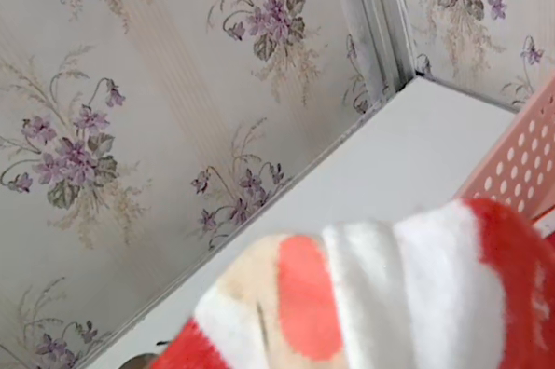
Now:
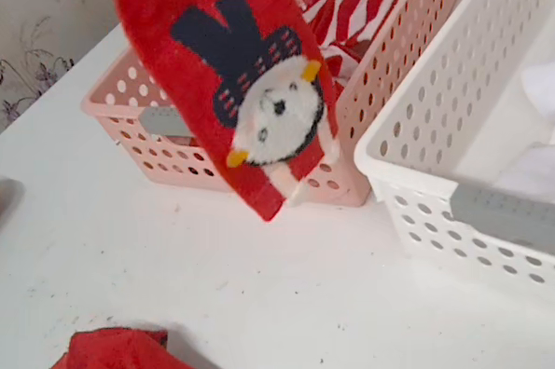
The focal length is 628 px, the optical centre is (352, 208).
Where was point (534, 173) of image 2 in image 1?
out of view
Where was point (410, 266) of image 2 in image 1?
out of view
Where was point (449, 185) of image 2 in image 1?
out of view
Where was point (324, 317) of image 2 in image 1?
out of view
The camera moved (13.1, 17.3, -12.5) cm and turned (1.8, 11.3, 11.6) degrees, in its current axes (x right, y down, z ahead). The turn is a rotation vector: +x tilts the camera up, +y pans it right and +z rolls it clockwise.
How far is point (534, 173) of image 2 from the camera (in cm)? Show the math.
Match in image 1: out of view, so can't triangulate
Estimated depth ≈ 35.8 cm
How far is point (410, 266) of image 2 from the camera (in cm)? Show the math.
Match in image 1: out of view, so can't triangulate
Estimated depth ≈ 37.9 cm
